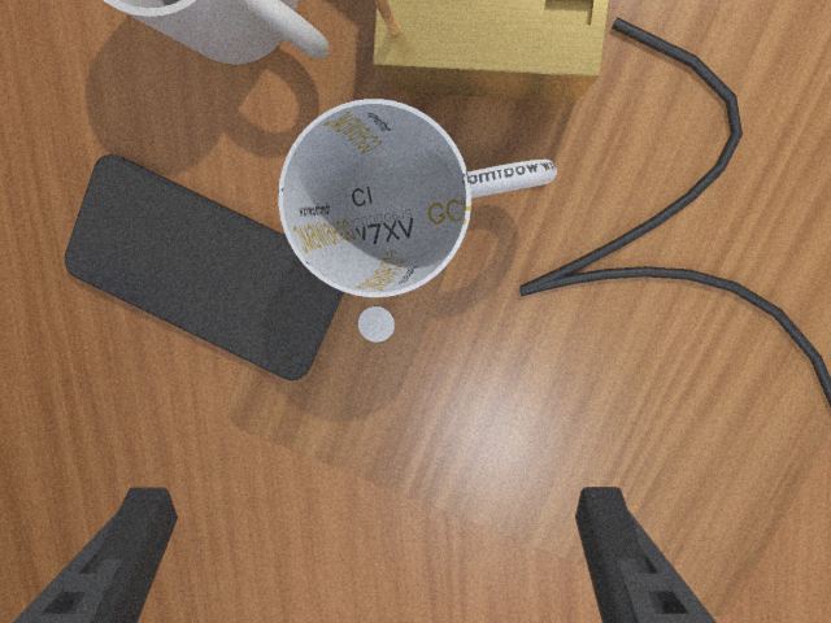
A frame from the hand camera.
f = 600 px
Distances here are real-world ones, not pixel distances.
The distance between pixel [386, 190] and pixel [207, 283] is 11 cm.
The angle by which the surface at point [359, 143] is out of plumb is 6 deg.
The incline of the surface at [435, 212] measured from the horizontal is 0 deg.
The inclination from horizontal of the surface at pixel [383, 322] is 0 deg.
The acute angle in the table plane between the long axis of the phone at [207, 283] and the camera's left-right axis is 25 deg.
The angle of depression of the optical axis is 78 deg.
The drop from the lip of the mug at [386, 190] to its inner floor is 9 cm.
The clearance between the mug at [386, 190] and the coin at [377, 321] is 3 cm.
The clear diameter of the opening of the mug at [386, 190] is 7 cm.
